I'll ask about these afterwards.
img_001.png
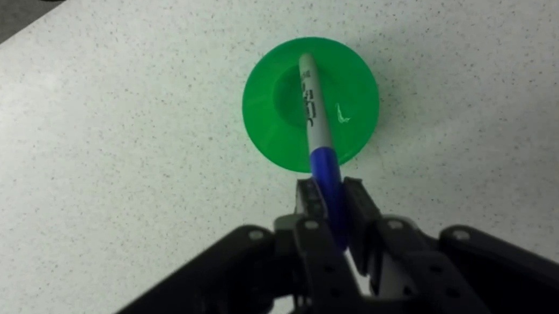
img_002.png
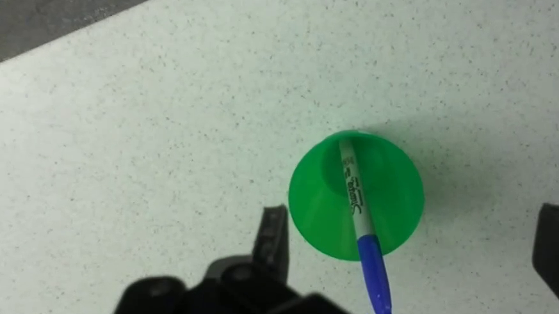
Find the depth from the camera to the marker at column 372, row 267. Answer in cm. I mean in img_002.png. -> 25.2
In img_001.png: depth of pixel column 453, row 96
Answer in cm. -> 29.9
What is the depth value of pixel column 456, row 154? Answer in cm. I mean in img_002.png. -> 33.1
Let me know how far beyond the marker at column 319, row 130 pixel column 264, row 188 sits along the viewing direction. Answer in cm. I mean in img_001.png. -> 13.9
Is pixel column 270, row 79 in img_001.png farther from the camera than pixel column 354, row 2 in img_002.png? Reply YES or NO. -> NO
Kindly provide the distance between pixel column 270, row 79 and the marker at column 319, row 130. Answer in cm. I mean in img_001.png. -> 5.8
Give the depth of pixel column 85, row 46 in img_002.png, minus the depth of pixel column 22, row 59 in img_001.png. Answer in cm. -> 4.8
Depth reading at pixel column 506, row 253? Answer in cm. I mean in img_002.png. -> 34.1
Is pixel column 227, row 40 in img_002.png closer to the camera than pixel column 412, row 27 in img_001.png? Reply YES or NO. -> NO
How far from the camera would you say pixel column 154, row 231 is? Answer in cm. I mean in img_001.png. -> 33.6
